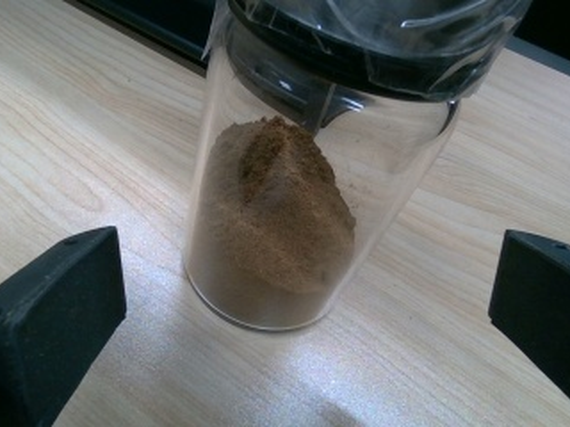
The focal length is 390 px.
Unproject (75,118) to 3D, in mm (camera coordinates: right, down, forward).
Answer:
(-54, -25, 98)

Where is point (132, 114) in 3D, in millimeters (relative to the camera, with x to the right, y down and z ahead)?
(-42, -27, 105)

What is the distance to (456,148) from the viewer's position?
14.2 centimetres

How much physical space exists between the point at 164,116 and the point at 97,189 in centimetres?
3.4

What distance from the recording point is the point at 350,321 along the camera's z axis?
0.259 feet

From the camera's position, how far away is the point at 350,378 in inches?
2.78

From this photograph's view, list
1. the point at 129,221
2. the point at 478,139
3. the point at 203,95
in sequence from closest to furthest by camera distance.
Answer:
the point at 129,221 < the point at 203,95 < the point at 478,139

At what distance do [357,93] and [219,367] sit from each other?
1.96 inches

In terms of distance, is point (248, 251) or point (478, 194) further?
point (478, 194)

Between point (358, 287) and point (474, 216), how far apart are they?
0.053 meters

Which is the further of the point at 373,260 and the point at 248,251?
the point at 373,260

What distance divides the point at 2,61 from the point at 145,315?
90 mm

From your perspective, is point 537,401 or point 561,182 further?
point 561,182

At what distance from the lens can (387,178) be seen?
0.049 m

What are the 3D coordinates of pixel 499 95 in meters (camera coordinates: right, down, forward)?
(0.106, -0.059, 0.194)

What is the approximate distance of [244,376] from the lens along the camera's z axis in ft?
0.215

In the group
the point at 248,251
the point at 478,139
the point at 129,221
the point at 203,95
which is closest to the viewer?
the point at 248,251

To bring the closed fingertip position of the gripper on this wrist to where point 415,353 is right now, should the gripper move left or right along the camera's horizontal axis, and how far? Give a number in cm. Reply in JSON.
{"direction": "right", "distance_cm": 2.1}

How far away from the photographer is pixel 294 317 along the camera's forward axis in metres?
0.069

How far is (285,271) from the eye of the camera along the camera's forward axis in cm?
6.0

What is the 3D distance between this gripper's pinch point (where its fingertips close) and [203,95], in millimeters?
54

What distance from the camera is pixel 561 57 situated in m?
1.042

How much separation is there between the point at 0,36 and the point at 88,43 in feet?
0.079

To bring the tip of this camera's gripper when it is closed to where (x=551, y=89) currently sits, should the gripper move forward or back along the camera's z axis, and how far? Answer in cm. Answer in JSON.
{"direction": "forward", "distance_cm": 11.0}

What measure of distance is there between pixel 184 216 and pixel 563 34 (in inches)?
50.06

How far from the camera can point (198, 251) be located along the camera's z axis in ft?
0.221

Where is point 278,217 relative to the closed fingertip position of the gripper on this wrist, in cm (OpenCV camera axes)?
(-0.6, -0.6, -5.9)
